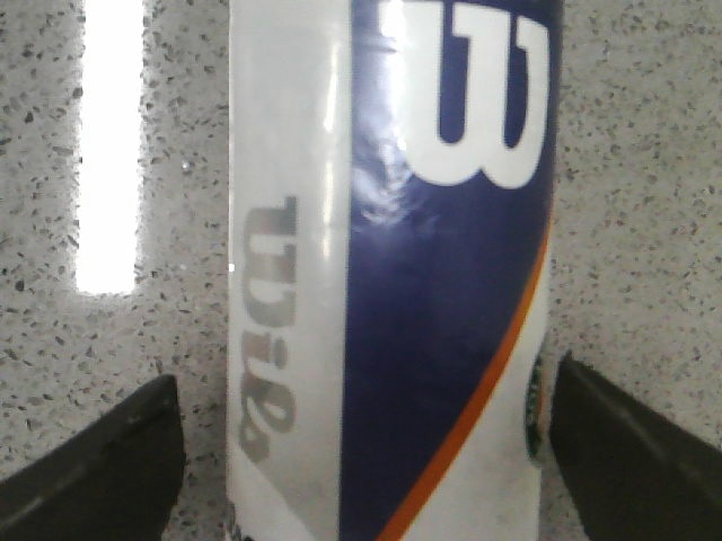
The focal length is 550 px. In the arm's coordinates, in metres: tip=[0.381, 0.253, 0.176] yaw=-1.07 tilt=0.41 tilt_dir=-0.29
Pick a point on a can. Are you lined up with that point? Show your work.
Can: at (395, 259)
Going straight down, the gripper lands at: (371, 409)
Offset right in the picture ~ -0.002 m
Offset up in the picture ~ 0.033 m
Picture right, in the arm's axes = (cos(yaw), sin(yaw)) = (cos(-1.07), sin(-1.07)) = (0.480, -0.877)
Picture up, in the arm's axes = (-sin(yaw), cos(yaw)) = (0.877, 0.480)
Move = offset right * picture right + offset up * picture up = -0.002 * (0.480, -0.877) + 0.033 * (0.877, 0.480) = (0.028, 0.018) m
Goal = tip + move = (0.381, 0.253) + (0.028, 0.018) = (0.409, 0.271) m
Distance to move = sqrt(0.028**2 + 0.018**2) = 0.033 m
Lined up (within 0.02 m)? 0.033 >= 0.02, so no
